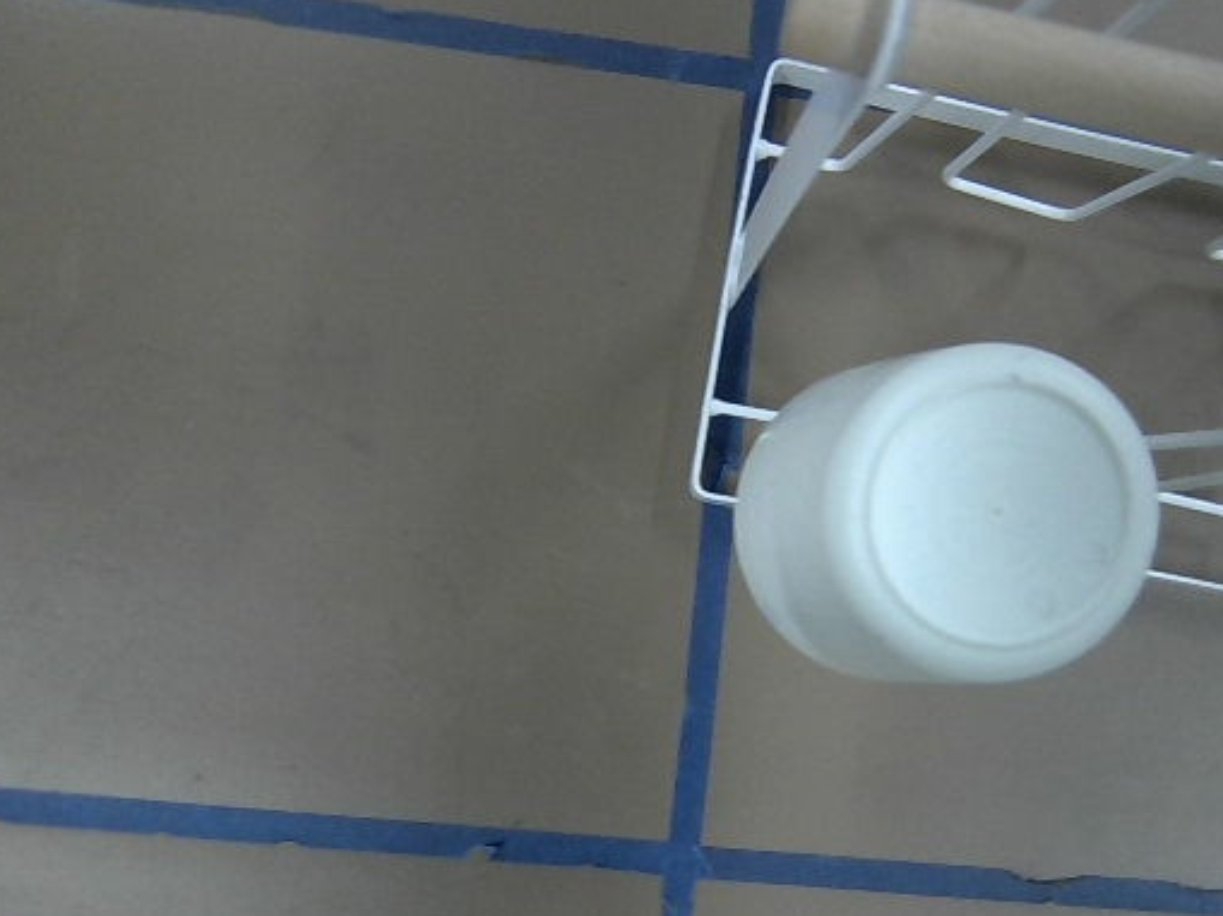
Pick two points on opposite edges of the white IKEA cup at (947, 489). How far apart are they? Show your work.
True span ≈ 5.5 cm
Edge pixels: (947, 349), (947, 681)
Span in pixels = 681 − 349 = 332 px
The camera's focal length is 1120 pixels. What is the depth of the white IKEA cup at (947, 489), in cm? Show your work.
Depth = focal length × true span / span in pixels = 1120 × 5.5 / 332 = 18.6 cm
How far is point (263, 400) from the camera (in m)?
0.326
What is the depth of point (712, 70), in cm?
33.8
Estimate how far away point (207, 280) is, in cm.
32.4
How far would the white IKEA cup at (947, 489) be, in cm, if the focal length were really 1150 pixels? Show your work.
Depth = focal length × true span / span in pixels = 1150 × 5.5 / 332 = 19.1 cm
